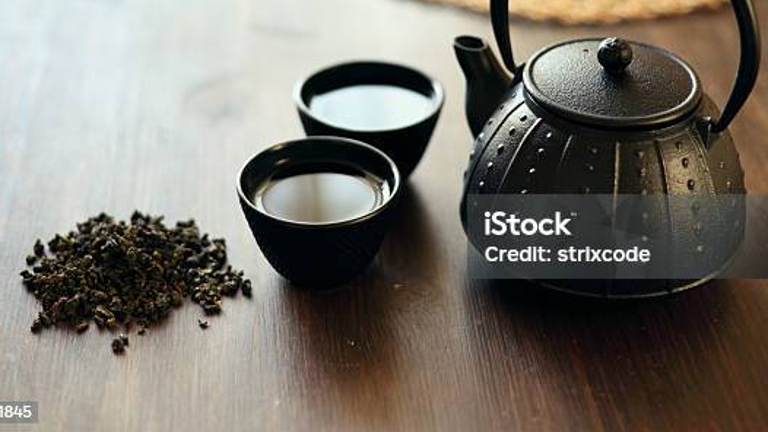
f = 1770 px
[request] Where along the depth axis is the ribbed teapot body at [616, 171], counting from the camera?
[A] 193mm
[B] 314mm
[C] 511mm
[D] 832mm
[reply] [D] 832mm
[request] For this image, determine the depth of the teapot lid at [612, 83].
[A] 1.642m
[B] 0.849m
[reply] [B] 0.849m
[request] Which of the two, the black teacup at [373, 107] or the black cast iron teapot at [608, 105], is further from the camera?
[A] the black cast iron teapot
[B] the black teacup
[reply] [B] the black teacup
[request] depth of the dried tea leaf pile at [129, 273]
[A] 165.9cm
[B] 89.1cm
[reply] [B] 89.1cm
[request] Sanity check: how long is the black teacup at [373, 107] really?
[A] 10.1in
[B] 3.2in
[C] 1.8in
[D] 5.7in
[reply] [B] 3.2in
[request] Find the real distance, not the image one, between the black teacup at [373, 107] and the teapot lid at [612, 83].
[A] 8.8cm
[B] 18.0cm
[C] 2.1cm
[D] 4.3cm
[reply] [B] 18.0cm
